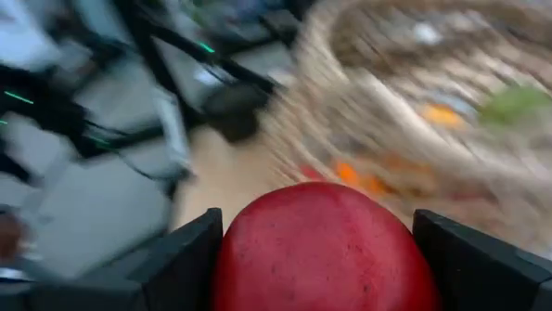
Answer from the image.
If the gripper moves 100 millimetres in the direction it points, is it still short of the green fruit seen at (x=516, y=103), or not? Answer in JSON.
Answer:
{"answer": true}
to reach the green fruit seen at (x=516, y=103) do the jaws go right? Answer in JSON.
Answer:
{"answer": true}
